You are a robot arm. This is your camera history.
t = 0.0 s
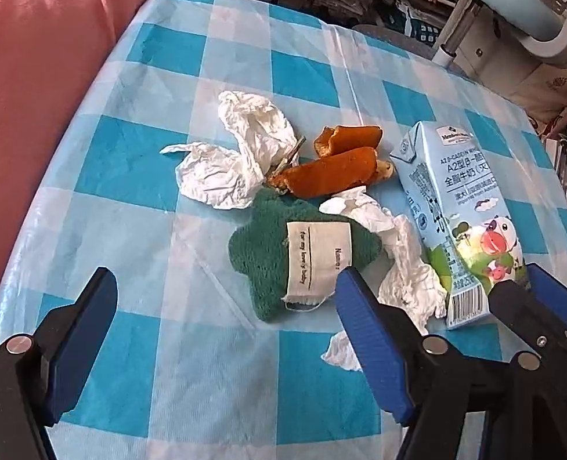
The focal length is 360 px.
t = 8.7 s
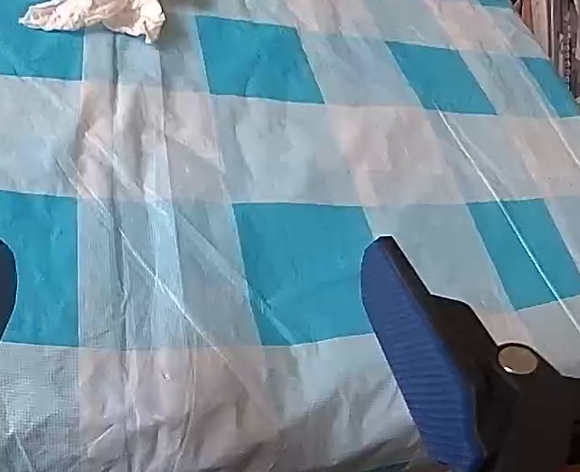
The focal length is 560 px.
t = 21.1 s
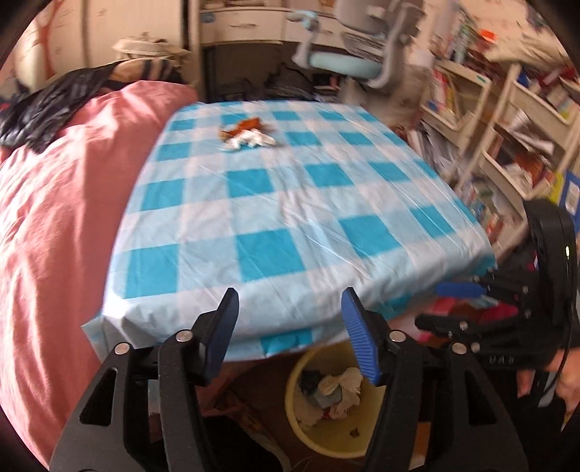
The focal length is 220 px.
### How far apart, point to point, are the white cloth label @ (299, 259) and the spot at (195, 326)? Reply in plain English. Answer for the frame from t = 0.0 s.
The actual distance between the white cloth label @ (299, 259) and the spot at (195, 326) is close to 5.5cm.

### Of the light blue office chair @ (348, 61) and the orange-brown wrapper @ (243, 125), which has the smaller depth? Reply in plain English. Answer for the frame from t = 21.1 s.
Looking at the light blue office chair @ (348, 61) and the orange-brown wrapper @ (243, 125), what sits nearer the lens is the orange-brown wrapper.

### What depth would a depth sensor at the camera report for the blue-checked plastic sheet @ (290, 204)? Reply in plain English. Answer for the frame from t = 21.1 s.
Measured from the camera, the blue-checked plastic sheet @ (290, 204) is 24.8cm away.

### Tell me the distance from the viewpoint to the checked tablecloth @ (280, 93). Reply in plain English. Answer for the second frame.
The camera depth at the checked tablecloth @ (280, 93) is 24.1cm.

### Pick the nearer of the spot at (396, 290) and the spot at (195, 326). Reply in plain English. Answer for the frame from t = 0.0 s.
Weighing the spot at (396, 290) against the spot at (195, 326) for camera distance, the nearer is the spot at (195, 326).

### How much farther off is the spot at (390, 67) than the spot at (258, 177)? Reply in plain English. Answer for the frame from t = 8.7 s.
Seen from the camera, the spot at (390, 67) lies further off than the spot at (258, 177) by about 7.1cm.

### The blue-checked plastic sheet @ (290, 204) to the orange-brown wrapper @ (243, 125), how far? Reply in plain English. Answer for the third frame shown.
The blue-checked plastic sheet @ (290, 204) and the orange-brown wrapper @ (243, 125) are 20.1cm apart.

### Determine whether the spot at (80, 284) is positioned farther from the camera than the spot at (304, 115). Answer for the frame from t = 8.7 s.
No

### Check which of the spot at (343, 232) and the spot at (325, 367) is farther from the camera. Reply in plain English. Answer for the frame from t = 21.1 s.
Of the spot at (343, 232) and the spot at (325, 367), the one sitting further away is the spot at (325, 367).

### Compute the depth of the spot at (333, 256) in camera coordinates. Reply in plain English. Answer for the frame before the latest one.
The estimated depth of the spot at (333, 256) from the camera is 20.0cm.

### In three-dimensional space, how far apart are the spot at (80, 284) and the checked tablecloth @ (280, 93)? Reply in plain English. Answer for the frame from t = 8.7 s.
As the crow flies, the spot at (80, 284) to the checked tablecloth @ (280, 93) is 12.7cm.

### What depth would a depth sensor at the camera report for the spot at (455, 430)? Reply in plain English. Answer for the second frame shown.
Measured from the camera, the spot at (455, 430) is 7.9cm away.

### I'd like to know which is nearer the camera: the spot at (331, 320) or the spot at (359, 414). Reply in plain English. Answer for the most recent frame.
For the spot at (331, 320) versus the spot at (359, 414), closer to the camera is the spot at (331, 320).

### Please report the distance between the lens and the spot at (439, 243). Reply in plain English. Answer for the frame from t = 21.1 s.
The distance from the camera to the spot at (439, 243) is 22.3cm.

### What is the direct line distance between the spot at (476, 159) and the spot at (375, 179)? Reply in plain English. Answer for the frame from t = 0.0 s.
Going straight from the spot at (476, 159) to the spot at (375, 179) covers 6.7cm.

